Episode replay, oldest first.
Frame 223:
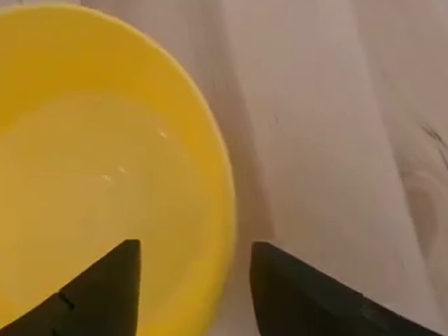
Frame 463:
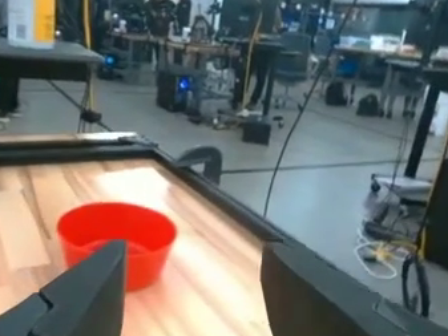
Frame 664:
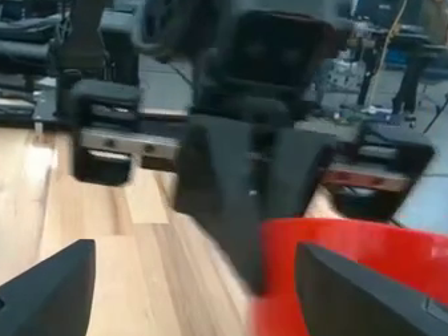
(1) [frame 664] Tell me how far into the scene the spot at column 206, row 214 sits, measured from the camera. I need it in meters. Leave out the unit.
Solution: 0.209
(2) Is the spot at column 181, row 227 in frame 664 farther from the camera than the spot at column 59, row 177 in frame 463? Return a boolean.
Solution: false
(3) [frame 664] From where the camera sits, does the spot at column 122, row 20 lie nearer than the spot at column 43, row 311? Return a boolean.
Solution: false
